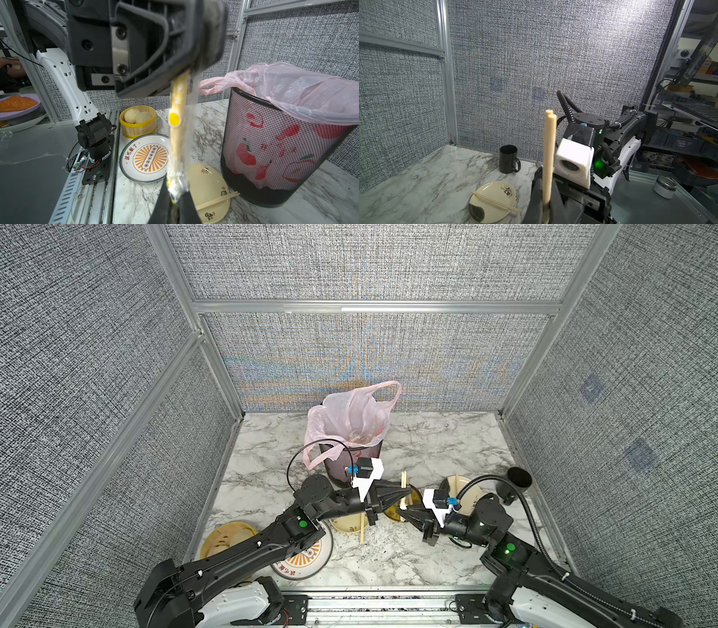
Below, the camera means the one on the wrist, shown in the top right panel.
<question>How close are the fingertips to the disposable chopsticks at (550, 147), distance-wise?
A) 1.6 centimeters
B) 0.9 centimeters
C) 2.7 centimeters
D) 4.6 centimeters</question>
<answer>D</answer>
